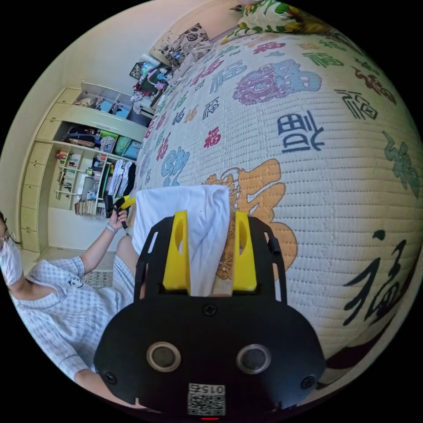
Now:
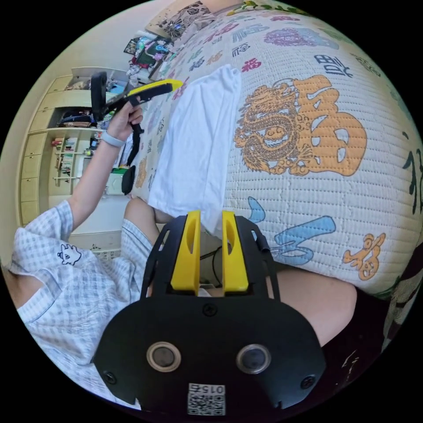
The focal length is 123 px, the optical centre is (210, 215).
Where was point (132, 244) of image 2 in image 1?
[122, 279]
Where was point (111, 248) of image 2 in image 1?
[104, 269]
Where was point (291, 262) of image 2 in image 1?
hidden
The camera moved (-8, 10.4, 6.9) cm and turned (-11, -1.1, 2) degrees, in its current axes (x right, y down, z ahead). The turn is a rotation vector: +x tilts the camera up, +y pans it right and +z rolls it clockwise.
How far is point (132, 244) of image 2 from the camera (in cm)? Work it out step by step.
Match in image 1: (122, 279)
Lens distortion: too large to triangulate
Estimated depth ≈ 42.2 cm
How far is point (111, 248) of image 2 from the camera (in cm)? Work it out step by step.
Match in image 1: (104, 269)
Lens distortion: too large to triangulate
Estimated depth ≈ 169.7 cm
